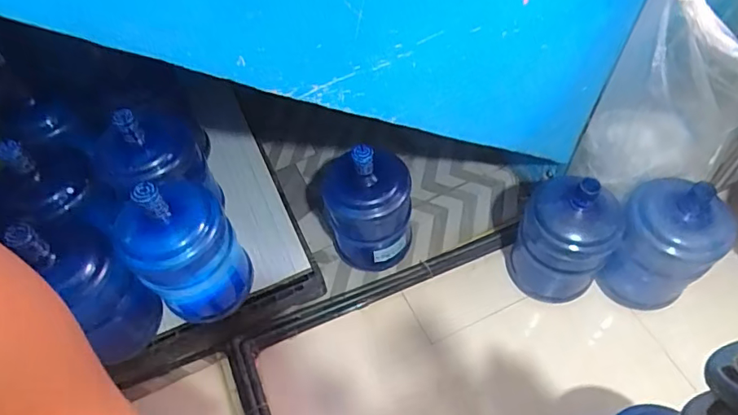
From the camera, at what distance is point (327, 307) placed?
1.538 meters

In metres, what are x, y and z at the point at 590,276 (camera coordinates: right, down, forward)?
(0.594, 0.184, 1.371)

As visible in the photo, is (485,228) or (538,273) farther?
(485,228)

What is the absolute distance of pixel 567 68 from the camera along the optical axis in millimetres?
1125

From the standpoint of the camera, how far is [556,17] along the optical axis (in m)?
1.011

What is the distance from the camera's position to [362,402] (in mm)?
1472

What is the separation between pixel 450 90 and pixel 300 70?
1.114 ft

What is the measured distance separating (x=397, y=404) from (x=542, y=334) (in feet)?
2.180

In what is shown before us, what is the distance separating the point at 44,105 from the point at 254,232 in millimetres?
659

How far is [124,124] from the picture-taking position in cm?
122.4

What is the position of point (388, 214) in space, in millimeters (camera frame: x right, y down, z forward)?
(53, 18, 1360)

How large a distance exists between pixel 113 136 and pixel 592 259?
1.240 m

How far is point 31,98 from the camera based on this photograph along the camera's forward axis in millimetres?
1348

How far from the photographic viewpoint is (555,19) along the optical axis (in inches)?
39.79

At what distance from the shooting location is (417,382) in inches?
58.49

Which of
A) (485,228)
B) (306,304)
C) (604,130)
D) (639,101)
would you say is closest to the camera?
(639,101)

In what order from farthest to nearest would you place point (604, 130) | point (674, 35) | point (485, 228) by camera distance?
point (485, 228), point (604, 130), point (674, 35)

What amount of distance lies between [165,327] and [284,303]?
328 millimetres

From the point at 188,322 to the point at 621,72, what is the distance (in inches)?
50.52

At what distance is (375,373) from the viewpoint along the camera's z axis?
1.502m

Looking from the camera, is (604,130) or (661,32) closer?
(661,32)

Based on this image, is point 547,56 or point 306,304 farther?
point 306,304

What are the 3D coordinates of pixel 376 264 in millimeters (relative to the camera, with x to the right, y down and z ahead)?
(24, 177, 1577)
